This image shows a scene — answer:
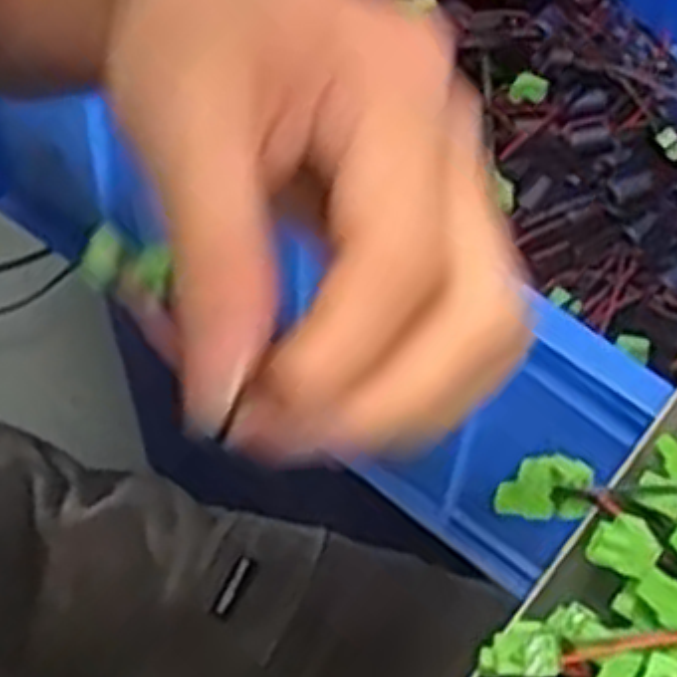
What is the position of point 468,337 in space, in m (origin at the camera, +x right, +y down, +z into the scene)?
(0.027, 0.000, 0.284)

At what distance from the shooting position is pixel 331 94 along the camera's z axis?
0.939ft

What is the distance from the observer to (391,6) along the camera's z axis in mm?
290

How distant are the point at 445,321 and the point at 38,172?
511 millimetres

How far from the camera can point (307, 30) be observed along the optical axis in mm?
289

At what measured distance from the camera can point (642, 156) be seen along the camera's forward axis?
78.5 centimetres

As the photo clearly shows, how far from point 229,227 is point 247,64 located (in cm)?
3.6

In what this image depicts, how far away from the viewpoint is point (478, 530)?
2.256 feet

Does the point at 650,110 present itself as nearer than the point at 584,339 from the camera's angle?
No

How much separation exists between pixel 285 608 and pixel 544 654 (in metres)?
0.228

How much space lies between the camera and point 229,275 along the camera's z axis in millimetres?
288

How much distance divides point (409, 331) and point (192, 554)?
1.144ft

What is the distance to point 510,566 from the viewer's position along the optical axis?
686mm

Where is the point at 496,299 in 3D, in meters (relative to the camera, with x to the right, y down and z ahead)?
(0.033, -0.008, 0.287)

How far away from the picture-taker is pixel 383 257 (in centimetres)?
27.5

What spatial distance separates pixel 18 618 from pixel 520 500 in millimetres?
233

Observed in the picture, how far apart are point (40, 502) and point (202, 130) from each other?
1.105 ft

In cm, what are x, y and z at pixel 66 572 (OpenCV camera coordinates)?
(-11.0, 9.4, 57.3)

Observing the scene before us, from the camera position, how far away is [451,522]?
69.6 cm
